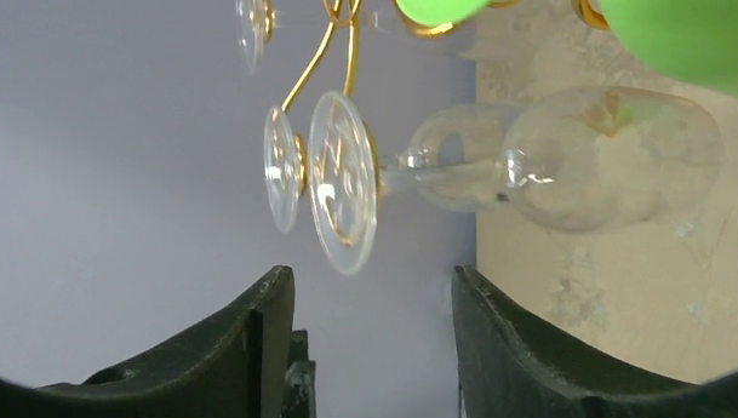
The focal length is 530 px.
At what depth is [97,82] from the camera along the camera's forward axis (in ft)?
1.934

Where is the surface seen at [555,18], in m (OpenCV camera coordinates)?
(0.199, -0.203, 0.562)

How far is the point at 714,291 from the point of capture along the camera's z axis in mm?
415

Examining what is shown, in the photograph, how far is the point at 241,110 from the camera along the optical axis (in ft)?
2.123

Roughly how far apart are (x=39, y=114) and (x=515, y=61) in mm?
541

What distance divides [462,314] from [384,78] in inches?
24.08

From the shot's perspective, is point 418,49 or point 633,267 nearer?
point 633,267

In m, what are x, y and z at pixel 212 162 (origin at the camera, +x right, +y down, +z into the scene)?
(-0.189, -0.055, 0.642)

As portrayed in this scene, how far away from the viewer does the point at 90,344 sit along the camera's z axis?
2.016ft

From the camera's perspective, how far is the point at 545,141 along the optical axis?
0.226 metres

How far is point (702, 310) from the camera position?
1.399ft

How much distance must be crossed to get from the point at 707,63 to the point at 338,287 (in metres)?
0.581

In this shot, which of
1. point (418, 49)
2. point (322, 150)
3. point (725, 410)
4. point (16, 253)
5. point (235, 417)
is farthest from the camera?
point (418, 49)

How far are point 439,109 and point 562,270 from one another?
0.287m

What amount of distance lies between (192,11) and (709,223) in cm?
57.2

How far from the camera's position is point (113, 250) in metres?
0.613

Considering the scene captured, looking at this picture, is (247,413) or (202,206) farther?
(202,206)

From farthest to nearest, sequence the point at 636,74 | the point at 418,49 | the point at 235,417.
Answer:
the point at 418,49 > the point at 636,74 > the point at 235,417

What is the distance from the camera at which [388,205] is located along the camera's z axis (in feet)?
2.410

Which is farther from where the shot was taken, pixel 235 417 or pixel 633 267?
pixel 633 267

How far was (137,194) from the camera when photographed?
616 mm

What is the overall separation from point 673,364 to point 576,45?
32.1cm

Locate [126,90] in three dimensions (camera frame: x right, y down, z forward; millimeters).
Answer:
(-274, -134, 600)
